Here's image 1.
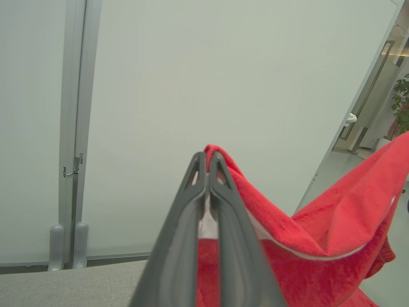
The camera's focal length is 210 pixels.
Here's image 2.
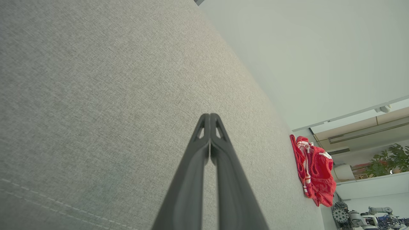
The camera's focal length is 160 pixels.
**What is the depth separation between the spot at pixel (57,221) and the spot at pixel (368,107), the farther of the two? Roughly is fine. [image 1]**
102 inches

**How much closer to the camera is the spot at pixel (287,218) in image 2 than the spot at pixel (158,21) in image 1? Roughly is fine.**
7 inches

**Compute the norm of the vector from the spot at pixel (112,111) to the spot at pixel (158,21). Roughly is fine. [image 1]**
10 inches

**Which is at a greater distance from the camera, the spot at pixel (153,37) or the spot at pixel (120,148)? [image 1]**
the spot at pixel (120,148)

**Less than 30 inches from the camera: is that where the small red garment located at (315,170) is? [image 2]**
yes

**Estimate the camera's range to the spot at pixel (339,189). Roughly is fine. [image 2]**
99 inches

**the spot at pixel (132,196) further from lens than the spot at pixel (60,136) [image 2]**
yes

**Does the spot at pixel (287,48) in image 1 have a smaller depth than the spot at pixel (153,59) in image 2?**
no

